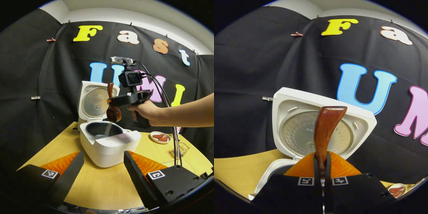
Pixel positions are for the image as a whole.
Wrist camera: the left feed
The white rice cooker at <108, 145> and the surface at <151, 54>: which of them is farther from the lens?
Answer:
surface at <151, 54>
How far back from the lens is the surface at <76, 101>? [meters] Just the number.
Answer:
0.874
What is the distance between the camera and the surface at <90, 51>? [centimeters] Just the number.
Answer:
77.5
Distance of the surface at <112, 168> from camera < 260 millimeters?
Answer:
no
